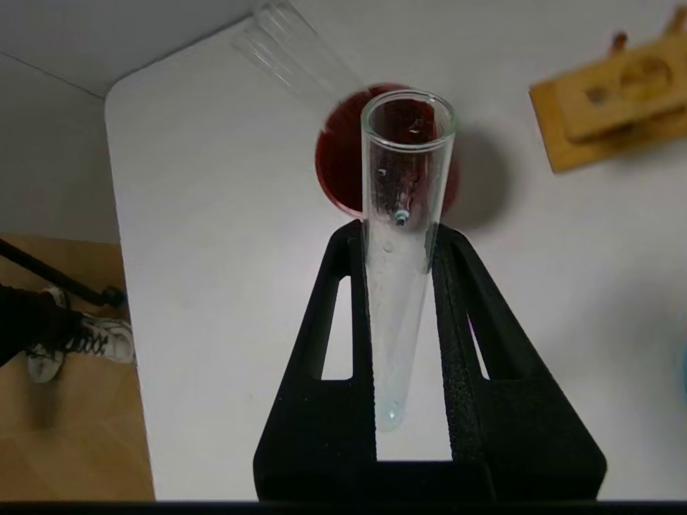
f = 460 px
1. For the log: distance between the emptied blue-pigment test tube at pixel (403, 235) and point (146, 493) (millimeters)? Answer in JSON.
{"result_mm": 1583}
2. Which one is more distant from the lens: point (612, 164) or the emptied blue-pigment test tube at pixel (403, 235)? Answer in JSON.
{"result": "point (612, 164)"}
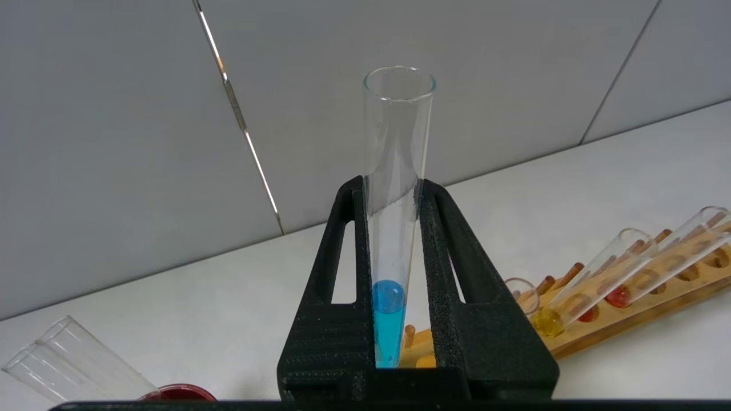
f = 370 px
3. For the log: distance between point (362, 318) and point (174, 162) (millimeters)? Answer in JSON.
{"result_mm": 283}
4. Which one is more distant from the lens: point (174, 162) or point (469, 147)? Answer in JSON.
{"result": "point (469, 147)"}
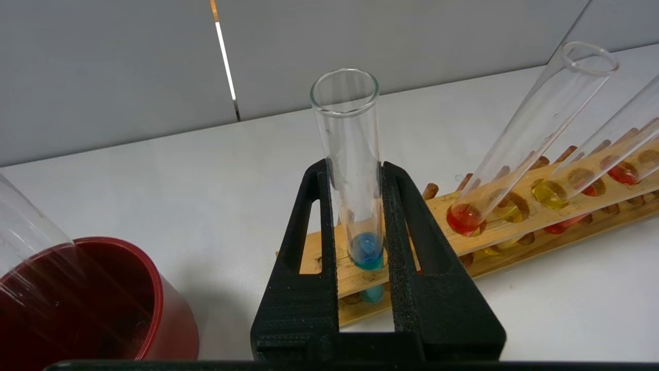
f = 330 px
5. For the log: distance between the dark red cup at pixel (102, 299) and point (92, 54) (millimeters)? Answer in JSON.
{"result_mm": 184}
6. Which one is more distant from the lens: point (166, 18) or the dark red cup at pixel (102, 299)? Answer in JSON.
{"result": "point (166, 18)"}
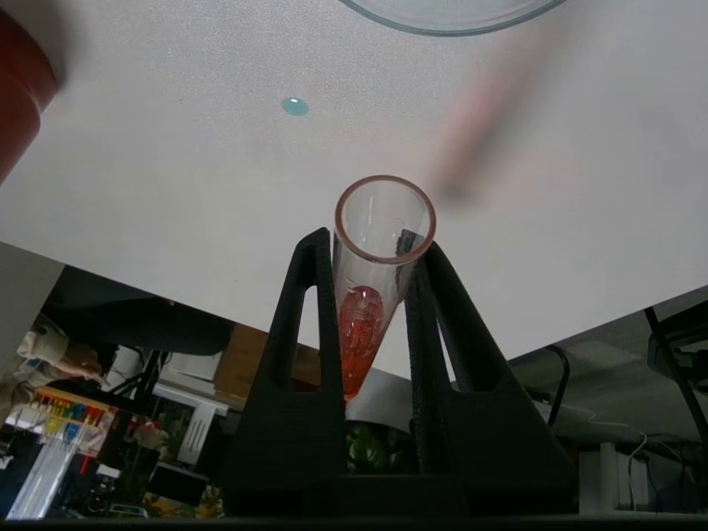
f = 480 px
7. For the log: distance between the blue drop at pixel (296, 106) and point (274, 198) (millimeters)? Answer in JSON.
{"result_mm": 81}
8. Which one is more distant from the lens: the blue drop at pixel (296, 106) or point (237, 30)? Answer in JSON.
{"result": "blue drop at pixel (296, 106)"}
